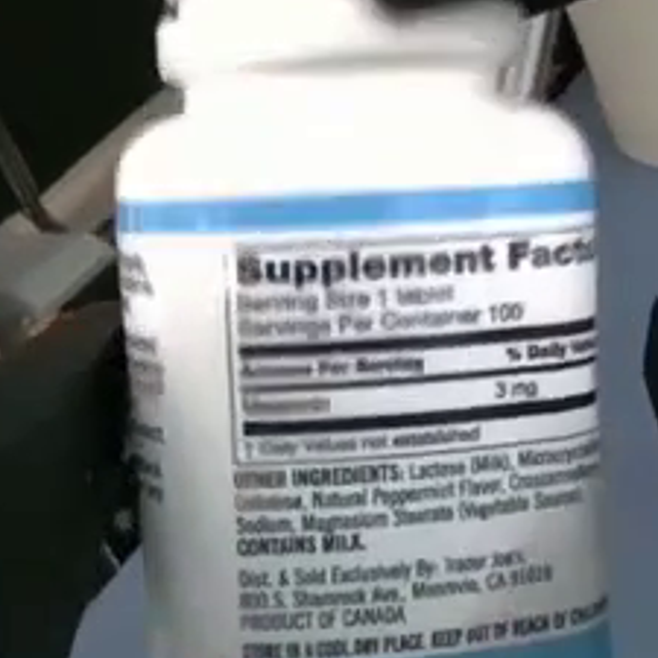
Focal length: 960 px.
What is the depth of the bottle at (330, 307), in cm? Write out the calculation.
Physical span ≈ 4.5 cm
Endpoints: (127, 315), (594, 298)
Span in pixels = sqrt((594 - 127)^2 + (315 - 298)^2) = 467 px
Distance from the camera = focal length * physical span / span in pixels = 960 * 4.5 / 467 = 9.3 cm
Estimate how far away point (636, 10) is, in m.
0.459
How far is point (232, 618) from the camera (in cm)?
8.8
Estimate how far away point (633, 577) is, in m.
0.317
